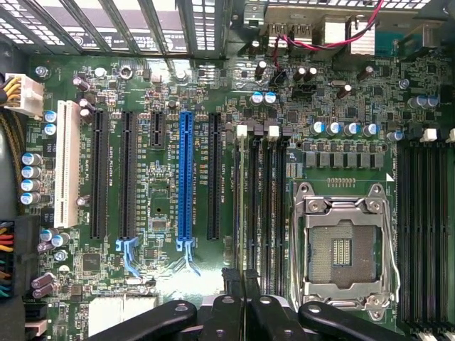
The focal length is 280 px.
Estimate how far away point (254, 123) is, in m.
0.210
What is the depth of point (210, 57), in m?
0.208
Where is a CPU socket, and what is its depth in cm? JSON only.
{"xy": [343, 249], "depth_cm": 20.9}
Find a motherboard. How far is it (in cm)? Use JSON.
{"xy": [164, 284], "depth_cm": 20.4}
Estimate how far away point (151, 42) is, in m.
0.190
